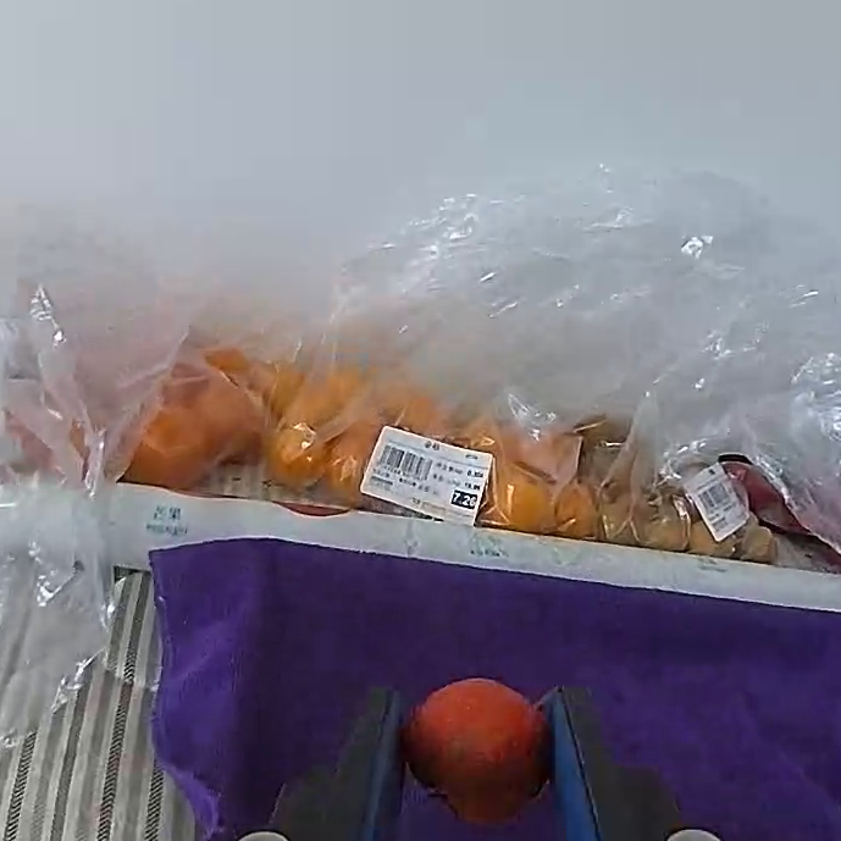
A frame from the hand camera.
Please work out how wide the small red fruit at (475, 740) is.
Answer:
0.024 m
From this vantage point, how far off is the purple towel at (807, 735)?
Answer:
0.300 m
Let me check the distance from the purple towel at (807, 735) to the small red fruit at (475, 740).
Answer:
0.246 m
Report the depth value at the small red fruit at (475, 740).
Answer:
0.114 m
